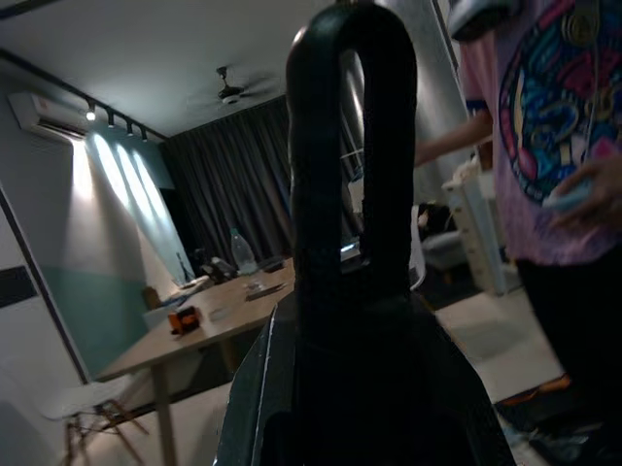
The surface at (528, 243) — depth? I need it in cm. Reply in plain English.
73.7 cm or so.
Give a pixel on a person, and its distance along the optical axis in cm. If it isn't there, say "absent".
(544, 146), 65.8 cm
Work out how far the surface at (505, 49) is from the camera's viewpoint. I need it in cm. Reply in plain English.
68.6 cm or so.
